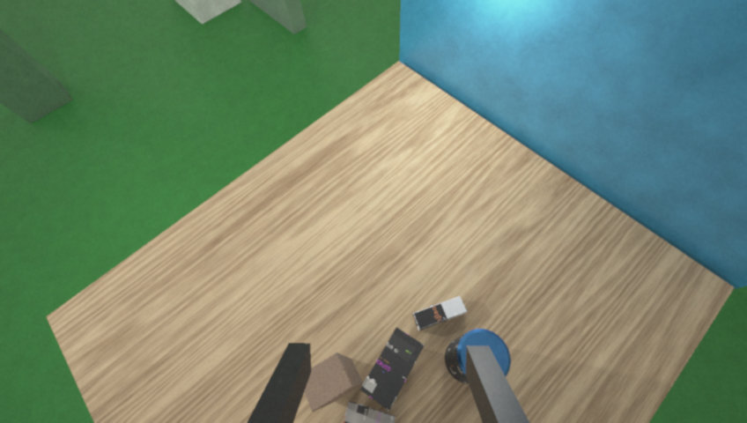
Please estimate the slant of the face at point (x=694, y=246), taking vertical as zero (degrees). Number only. 0
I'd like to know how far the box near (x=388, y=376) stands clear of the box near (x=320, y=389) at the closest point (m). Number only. 0.010
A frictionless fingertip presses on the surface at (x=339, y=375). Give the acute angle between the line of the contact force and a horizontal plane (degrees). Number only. 90
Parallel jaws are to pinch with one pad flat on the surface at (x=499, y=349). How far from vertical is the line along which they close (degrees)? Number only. 1
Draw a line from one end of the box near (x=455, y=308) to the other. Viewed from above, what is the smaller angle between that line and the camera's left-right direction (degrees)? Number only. 19
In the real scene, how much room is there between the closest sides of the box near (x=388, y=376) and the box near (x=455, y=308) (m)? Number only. 0.033
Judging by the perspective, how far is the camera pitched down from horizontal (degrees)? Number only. 64
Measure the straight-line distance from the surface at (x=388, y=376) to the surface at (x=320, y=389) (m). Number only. 0.081
